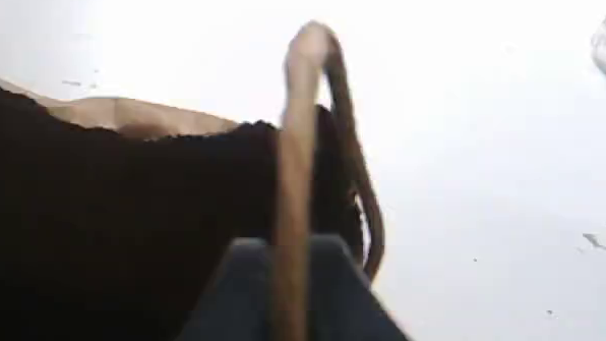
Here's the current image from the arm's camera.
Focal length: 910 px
Can you tell if the spot at (40, 90) is more than 41cm away from the camera?
Options: No | Yes
=> Yes
closest to cam between the spot at (459, 68) and the spot at (414, 300)?
Options: the spot at (459, 68) | the spot at (414, 300)
=> the spot at (414, 300)
Could you estimate how far the spot at (595, 145) is from the camera?
Options: 30.9cm | 56.9cm
=> 56.9cm
Please determine how far apart the spot at (435, 221) and the spot at (595, 145) are.
Options: 77.5cm | 41.9cm | 22.6cm | 12.2cm
=> 12.2cm
In this image, is the spot at (599, 172) over 90cm away from the camera?
Options: Yes | No
=> No
Now find how far the spot at (599, 172) is from the spot at (40, 90).
Options: 52.8cm | 33.9cm
=> 33.9cm
